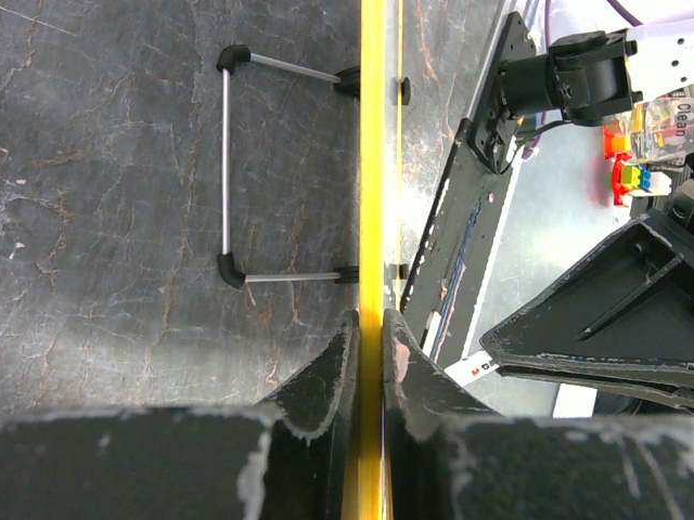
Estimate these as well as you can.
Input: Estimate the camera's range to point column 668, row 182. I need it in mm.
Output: Approx. 868 mm
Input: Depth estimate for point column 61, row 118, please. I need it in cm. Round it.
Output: Approx. 25 cm
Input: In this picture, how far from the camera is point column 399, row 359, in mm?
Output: Approx. 102 mm
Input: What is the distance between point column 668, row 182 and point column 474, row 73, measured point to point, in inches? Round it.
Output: Approx. 24 in
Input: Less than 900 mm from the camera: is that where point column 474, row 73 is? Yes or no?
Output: Yes
